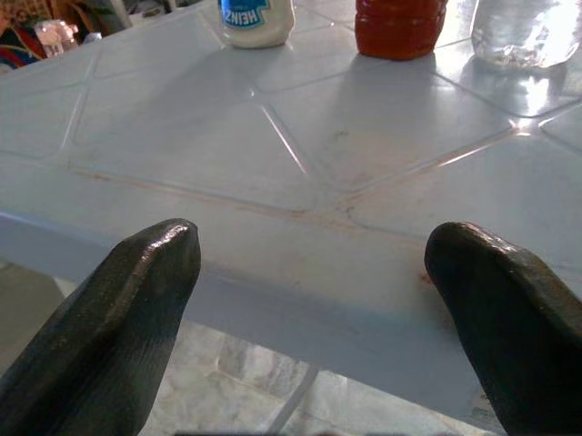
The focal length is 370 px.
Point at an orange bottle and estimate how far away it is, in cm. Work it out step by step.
Pixel: (395, 29)
Edge pixels: (356, 29), (441, 29)
Span in the image = 441 - 356 = 85 px
Physical span ~ 5.6 cm
Depth = focal length * physical span / span in the image = 370 * 5.6 / 85 = 24.4 cm
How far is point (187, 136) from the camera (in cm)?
18.7
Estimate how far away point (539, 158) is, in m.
0.15
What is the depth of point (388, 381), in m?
0.11
